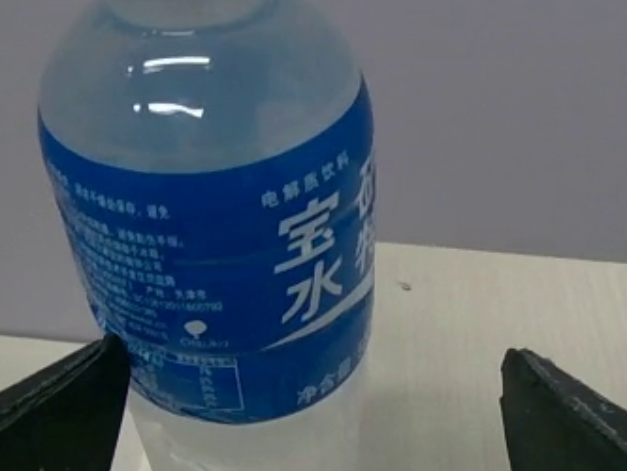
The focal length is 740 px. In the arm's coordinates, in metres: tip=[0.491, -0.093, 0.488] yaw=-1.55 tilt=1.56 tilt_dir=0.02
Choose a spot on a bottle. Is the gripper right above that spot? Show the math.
Bottle: pixel (208, 127)
Where the gripper would land: (297, 435)
Offset right in the image ≈ -0.023 m
Offset up in the image ≈ 0.013 m
Image right, in the arm's axes = (cos(yaw), sin(yaw)) = (cos(-1.55), sin(-1.55)) = (0.021, -1.000)
Image up, in the arm's axes = (-sin(yaw), cos(yaw)) = (1.000, 0.021)
Move = offset right × image right + offset up × image up = -0.023 × (0.021, -1.000) + 0.013 × (1.000, 0.021) = (0.013, 0.023) m
Goal = tip + move = (0.491, -0.093) + (0.013, 0.023) = (0.504, -0.070) m
Distance to move = √(0.013² + 0.023²) = 0.026 m
Lined up (within 0.02 m)? 0.026 ≥ 0.02, so no
